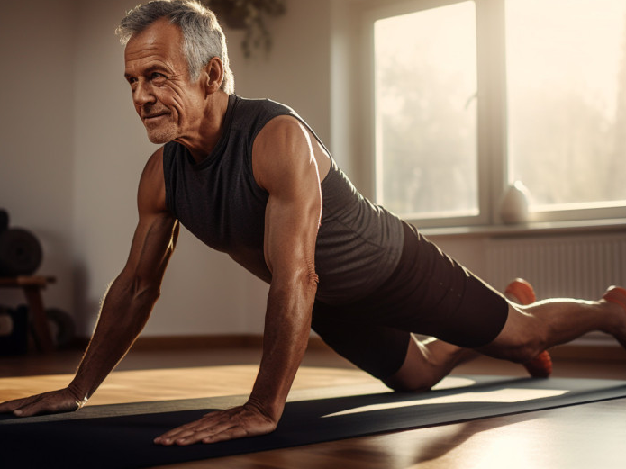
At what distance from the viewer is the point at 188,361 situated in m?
3.80

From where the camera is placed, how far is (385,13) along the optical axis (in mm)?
4649

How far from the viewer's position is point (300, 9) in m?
4.76

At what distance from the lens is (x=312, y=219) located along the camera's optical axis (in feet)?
5.08

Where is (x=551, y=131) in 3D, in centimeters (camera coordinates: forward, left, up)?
(416, -113, 49)

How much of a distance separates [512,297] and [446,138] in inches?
80.2

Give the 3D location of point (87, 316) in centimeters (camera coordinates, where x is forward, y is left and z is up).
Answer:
(499, 129, -47)

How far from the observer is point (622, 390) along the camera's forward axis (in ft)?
7.53

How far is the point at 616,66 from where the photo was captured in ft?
13.0

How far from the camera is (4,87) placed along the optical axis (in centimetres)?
501

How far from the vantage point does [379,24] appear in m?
4.72

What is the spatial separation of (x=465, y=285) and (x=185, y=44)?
0.85 m

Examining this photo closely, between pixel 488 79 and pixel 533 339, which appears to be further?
pixel 488 79

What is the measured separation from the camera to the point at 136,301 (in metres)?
1.82

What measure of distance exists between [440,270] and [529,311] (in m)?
0.38

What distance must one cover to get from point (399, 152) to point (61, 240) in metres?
2.05

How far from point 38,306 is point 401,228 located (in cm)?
316

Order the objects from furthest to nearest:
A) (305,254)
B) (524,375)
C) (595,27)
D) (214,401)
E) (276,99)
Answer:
(276,99)
(595,27)
(524,375)
(214,401)
(305,254)

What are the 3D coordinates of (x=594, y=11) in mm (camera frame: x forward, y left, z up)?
(4032, -1294, 1025)

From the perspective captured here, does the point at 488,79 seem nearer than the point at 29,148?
Yes

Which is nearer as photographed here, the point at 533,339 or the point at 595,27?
the point at 533,339

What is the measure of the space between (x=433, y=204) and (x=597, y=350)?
116 centimetres

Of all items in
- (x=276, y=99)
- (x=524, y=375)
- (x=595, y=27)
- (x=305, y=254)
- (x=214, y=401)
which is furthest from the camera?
(x=276, y=99)
